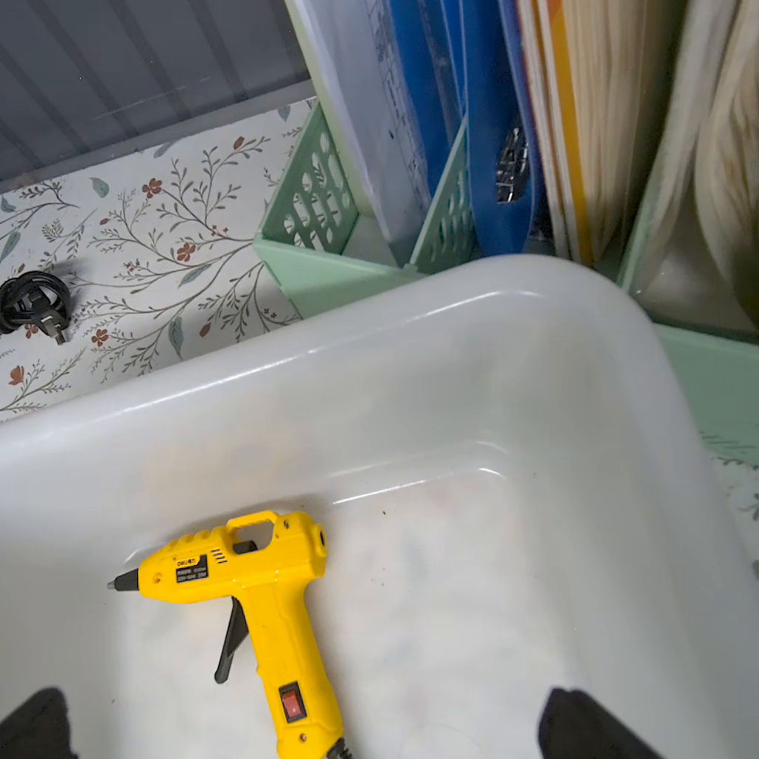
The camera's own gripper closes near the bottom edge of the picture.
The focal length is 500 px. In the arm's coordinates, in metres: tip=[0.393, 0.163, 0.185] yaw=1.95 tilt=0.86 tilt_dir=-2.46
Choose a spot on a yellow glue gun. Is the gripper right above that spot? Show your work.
Yellow glue gun: pixel (206, 566)
Going straight down, the gripper lands at: (426, 662)
Offset right in the image: about -0.109 m
Offset up in the image: about 0.043 m
Image right, in the arm's axes = (cos(yaw), sin(yaw)) = (cos(1.95), sin(1.95)) = (-0.370, 0.929)
Image up, in the arm's axes = (-sin(yaw), cos(yaw)) = (-0.929, -0.370)
Move = offset right * image right + offset up * image up = -0.109 * (-0.370, 0.929) + 0.043 * (-0.929, -0.370) = (0.000, -0.117) m
Goal = tip + move = (0.393, 0.163) + (0.000, -0.117) = (0.393, 0.046) m
Length of the move = sqrt(0.000^2 + (-0.117)^2) = 0.117 m
Lined up (within 0.02 m)? 0.117 >= 0.02, so no
